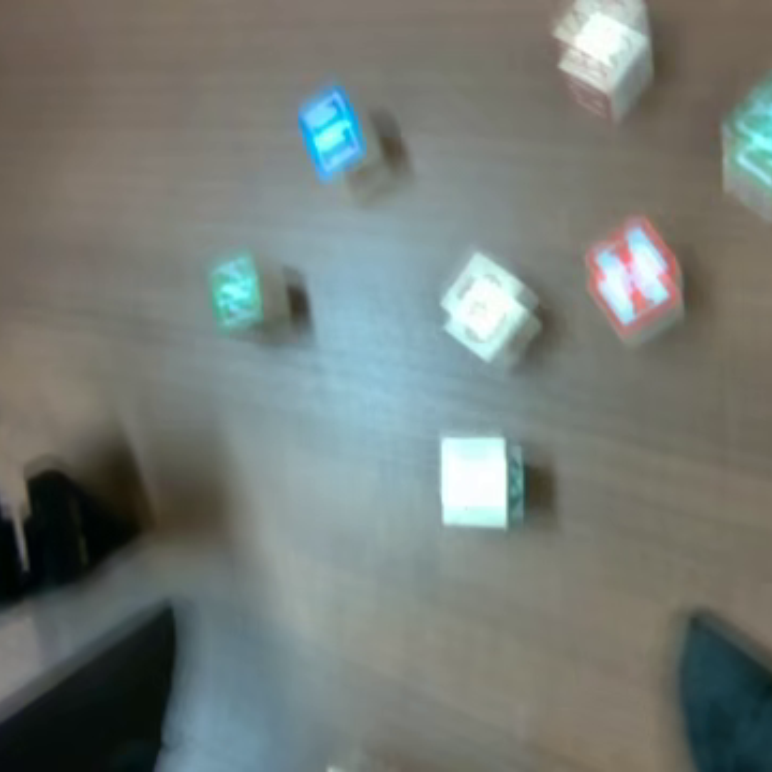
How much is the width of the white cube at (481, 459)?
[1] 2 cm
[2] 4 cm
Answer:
[2]
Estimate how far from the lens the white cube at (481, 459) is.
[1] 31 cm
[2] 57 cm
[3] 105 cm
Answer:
[1]
